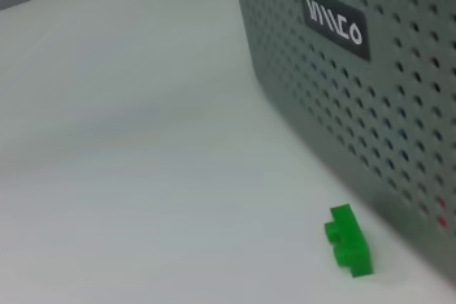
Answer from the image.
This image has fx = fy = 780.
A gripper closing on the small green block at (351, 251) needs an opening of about 0.6 in.
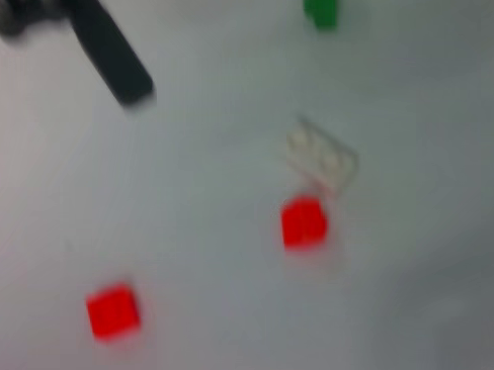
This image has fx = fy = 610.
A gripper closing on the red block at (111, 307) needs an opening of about 0.7 in.
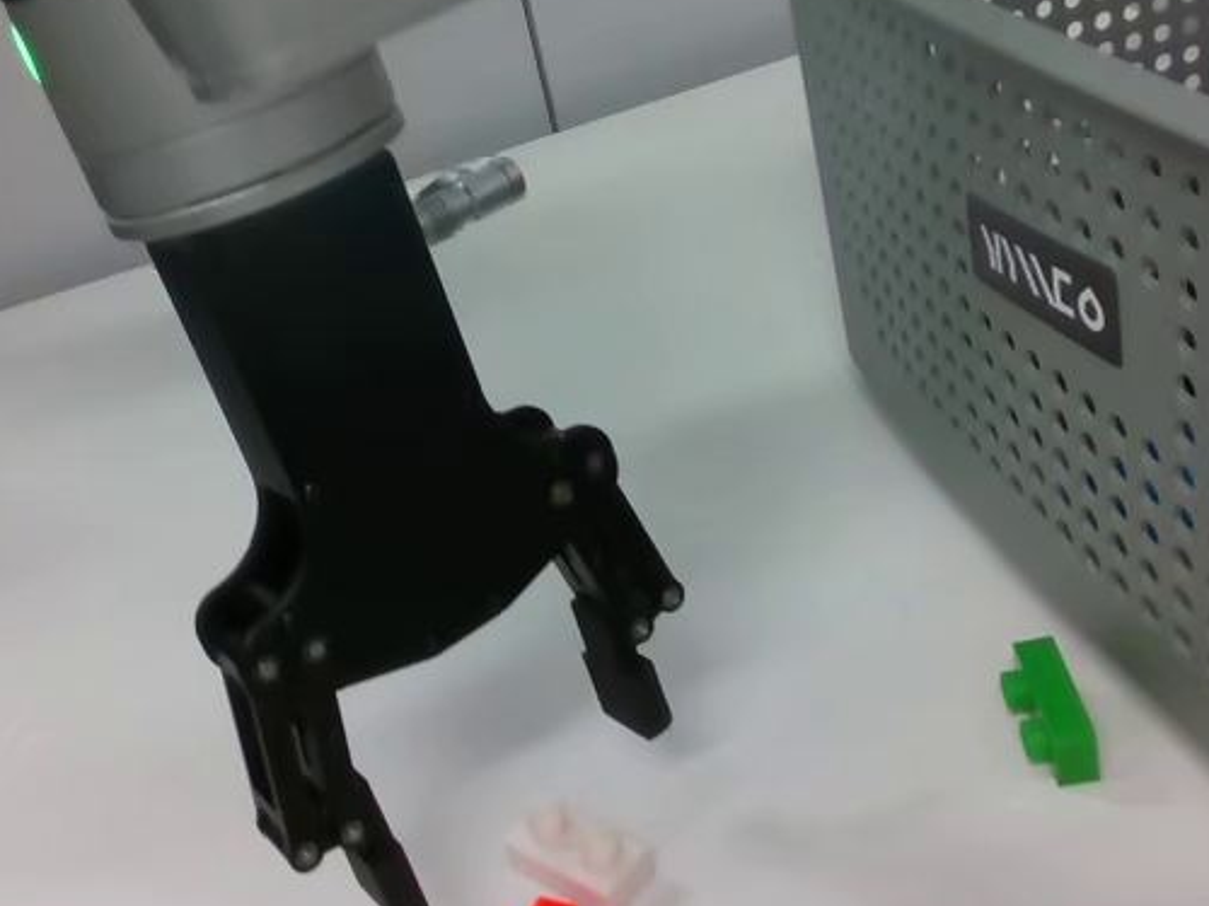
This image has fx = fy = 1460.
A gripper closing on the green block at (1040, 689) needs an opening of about 0.5 in.
